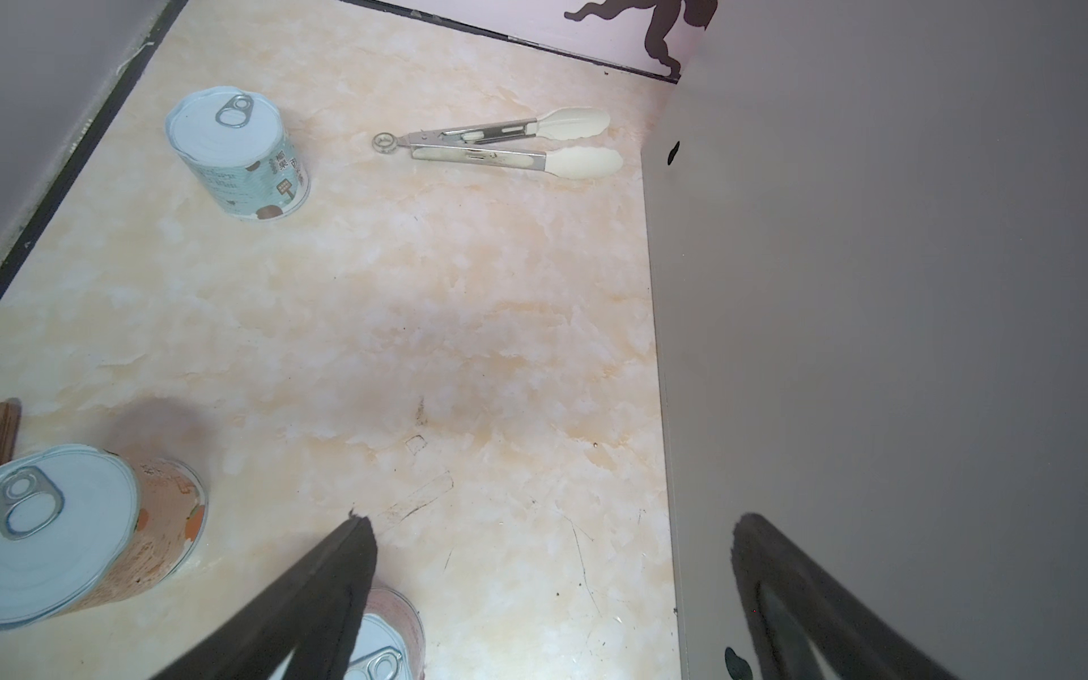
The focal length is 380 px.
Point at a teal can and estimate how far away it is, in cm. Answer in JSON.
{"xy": [224, 126], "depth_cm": 28.5}
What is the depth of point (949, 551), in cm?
13.4
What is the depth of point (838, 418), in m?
0.180
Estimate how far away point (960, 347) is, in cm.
13.8
